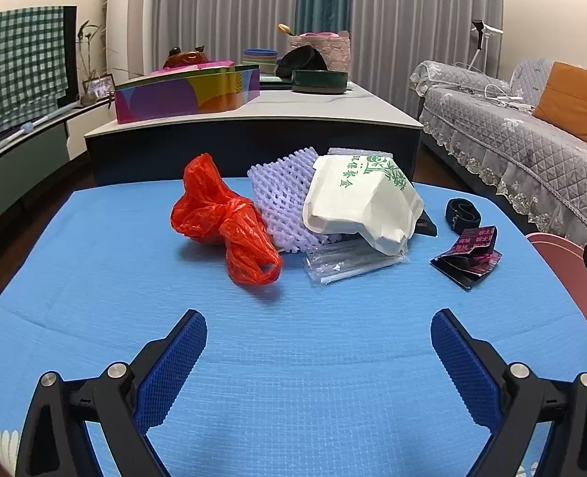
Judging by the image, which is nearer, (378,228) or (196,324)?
(196,324)

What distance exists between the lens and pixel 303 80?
61.8 centimetres

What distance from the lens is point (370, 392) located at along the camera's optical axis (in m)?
0.17

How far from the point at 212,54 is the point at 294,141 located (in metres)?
2.06

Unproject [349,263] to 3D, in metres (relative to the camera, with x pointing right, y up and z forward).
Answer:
(0.052, -0.023, 0.260)

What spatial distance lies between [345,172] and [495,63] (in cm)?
250.7

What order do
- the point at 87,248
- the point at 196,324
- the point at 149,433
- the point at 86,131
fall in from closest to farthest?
the point at 196,324 < the point at 149,433 < the point at 87,248 < the point at 86,131

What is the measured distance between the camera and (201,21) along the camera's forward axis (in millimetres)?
1664

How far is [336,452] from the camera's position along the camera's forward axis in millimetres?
132

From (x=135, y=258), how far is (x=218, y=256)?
3.89 inches

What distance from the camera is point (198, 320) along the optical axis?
10.7 cm

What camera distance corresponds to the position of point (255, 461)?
5.02 inches

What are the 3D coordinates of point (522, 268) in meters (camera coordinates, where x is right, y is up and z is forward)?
(0.268, -0.038, 0.252)

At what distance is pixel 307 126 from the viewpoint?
1.249 feet

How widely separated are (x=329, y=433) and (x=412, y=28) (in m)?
2.45

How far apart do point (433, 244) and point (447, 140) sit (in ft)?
3.94

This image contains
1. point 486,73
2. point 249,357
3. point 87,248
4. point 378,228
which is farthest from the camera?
point 486,73

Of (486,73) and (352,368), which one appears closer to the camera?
(352,368)

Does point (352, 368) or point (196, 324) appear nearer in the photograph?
point (196, 324)

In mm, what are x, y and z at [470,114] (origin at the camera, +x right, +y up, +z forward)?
(756, 541, 963)

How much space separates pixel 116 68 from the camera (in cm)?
140.4

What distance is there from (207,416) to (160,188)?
0.36 meters

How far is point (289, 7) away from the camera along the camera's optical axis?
5.248ft
